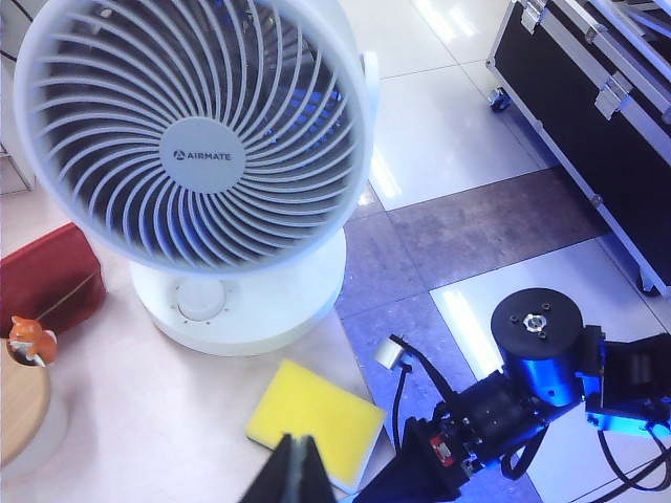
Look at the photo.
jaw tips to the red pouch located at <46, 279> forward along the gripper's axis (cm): 28
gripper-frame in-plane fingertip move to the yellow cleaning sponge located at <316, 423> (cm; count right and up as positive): (-2, -23)
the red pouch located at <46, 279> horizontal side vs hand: left
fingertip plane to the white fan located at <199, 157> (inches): 8
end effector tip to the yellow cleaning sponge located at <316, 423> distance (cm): 32
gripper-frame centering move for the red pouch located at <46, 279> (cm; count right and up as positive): (-25, -14)
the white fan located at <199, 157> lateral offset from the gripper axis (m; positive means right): -0.07
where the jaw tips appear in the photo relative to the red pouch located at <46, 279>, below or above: below
